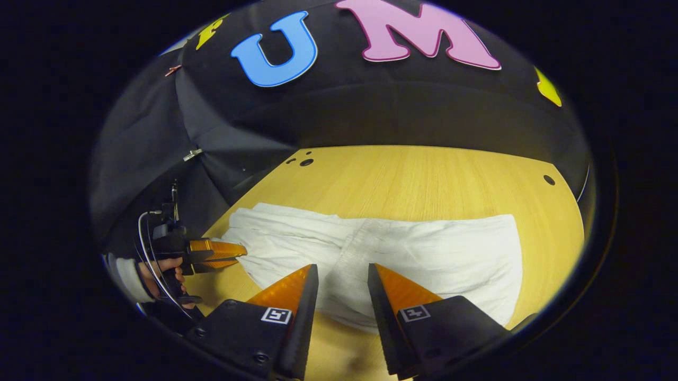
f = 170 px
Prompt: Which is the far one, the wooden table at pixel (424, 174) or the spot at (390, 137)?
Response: My answer is the spot at (390, 137).

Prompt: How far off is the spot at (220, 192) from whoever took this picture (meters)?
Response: Close to 0.791 meters.

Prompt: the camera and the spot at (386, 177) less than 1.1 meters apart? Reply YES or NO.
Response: YES

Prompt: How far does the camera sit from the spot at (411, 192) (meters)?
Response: Roughly 0.390 meters from the viewpoint.

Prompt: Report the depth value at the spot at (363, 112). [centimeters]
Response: Maybe 52.7 centimeters.

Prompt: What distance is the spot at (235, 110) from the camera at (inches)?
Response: Roughly 22.7 inches from the viewpoint.

